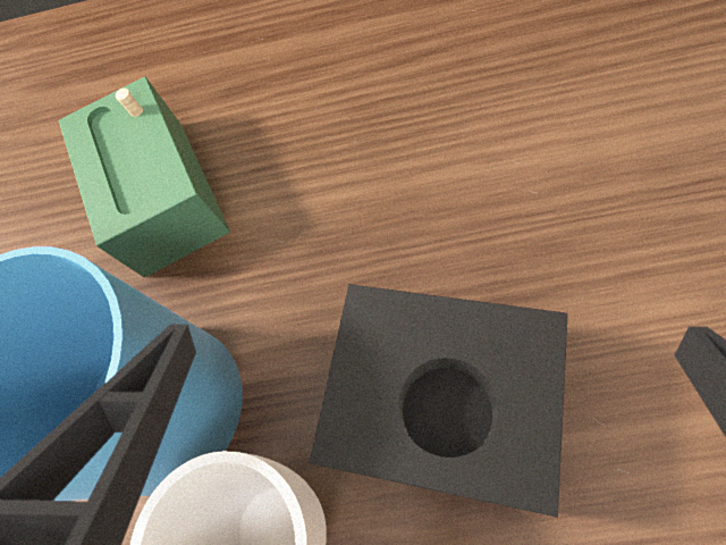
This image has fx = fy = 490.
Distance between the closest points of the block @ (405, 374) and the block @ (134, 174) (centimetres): 10.2
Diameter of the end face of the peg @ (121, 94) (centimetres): 0.8
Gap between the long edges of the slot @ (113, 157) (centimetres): 1.6
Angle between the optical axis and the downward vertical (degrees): 24
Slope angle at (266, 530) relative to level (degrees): 0
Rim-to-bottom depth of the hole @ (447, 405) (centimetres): 2.2
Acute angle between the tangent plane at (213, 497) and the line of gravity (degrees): 9
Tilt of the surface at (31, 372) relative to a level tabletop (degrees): 90
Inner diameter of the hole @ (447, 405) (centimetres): 4.1
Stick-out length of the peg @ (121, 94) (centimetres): 1.5
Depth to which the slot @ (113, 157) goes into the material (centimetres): 0.4
